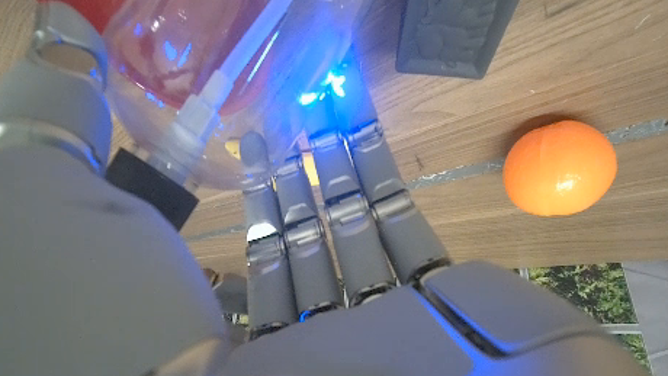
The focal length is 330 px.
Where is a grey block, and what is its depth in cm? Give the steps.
Pixel: (459, 21)
Edges: (402, 15), (507, 24)
Apparent size = √((507 - 402)² + (24 - 15)²) = 105 px
Physical size ≈ 5.6 cm
Depth = focal length × physical size / apparent size = 330 × 5.6 / 105 = 17.6 cm
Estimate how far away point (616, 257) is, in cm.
44.3
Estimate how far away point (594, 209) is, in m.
0.370
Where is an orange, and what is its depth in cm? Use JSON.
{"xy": [558, 167], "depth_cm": 25.5}
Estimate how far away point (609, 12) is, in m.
0.208
